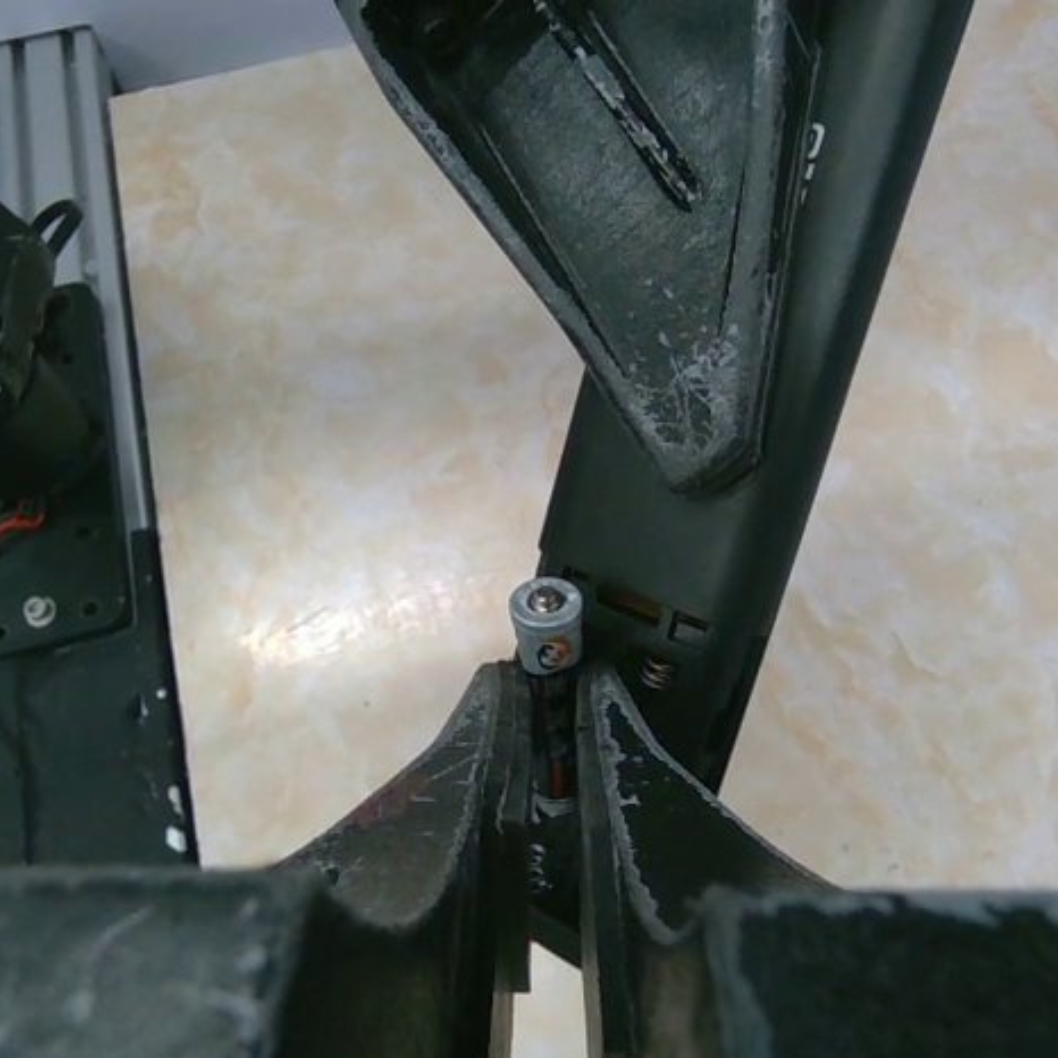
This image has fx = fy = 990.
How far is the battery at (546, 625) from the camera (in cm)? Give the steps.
Physical size ≈ 1.3 cm
Edge pixels: (546, 577), (546, 675)
Size in the image = 675 − 577 = 98 px
Depth = focal length × physical size ÷ size in the image = 990 × 1.3 ÷ 98 = 13.1 cm
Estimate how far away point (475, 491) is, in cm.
46.1
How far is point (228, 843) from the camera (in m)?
0.395
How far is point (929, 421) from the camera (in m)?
0.471
